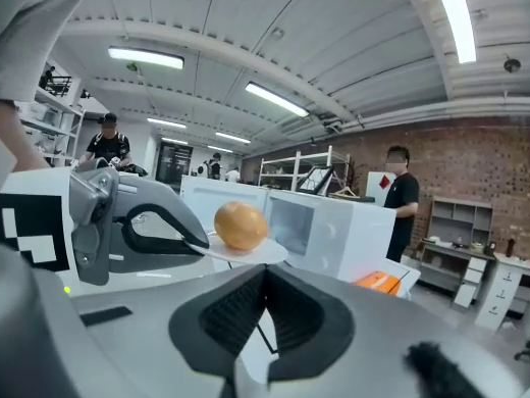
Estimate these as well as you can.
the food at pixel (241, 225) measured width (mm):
54
